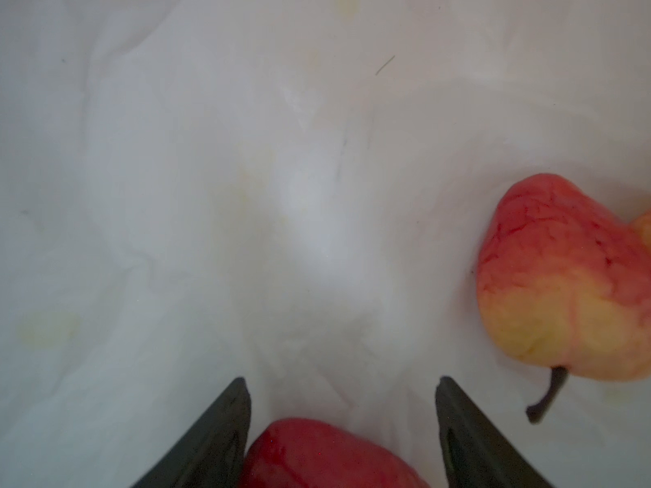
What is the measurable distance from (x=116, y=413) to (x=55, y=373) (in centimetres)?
2.7

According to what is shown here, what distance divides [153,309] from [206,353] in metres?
0.028

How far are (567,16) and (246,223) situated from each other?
0.200 metres

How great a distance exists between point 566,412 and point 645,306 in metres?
0.054

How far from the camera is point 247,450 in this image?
9.8 centimetres

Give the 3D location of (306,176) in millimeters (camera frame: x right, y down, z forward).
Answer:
(-9, -30, 129)

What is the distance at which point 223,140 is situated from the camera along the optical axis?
0.429 ft

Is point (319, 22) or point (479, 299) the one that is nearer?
point (479, 299)

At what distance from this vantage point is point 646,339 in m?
0.080

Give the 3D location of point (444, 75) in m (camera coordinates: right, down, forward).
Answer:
(0.062, -0.083, 0.137)

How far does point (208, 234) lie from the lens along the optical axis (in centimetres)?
12.2

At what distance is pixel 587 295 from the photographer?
0.083 meters

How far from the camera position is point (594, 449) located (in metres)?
0.106

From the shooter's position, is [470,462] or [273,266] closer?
[470,462]

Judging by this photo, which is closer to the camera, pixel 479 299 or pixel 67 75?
pixel 479 299

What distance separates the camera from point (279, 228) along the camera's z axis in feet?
0.407

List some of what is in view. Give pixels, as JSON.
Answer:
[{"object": "glossy red fruit", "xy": [333, 454]}]

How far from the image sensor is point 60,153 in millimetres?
126
